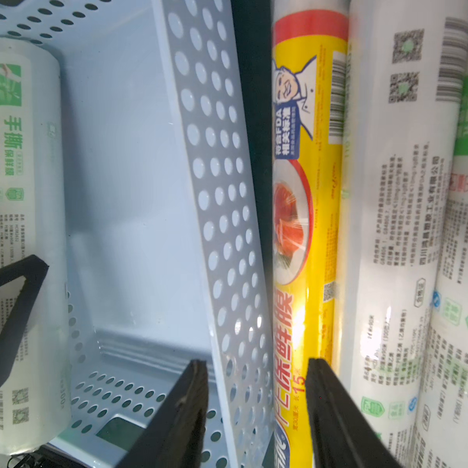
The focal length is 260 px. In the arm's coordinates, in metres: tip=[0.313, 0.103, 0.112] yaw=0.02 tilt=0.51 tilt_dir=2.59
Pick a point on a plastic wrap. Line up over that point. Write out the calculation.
Plastic wrap: pixel (26, 162)
Where the gripper would land: (303, 304)
Error right in the image ≈ -0.216 m
Error up in the image ≈ 0.076 m
Image right, in the arm's axes = (cos(yaw), sin(yaw)) = (cos(0.02), sin(0.02)) = (1.000, 0.020)
Image up, in the arm's axes = (-sin(yaw), cos(yaw)) = (-0.020, 1.000)
Move = error right · image right + error up · image up = -0.216 · (1.000, 0.020) + 0.076 · (-0.020, 1.000) = (-0.218, 0.072) m
Target = tip + move = (0.313, 0.103) + (-0.218, 0.072) = (0.095, 0.175) m
Distance to move = √((-0.218)² + 0.072²) = 0.230 m
Lined up before moving (within 0.02 m)? 0.230 ≥ 0.02, so no
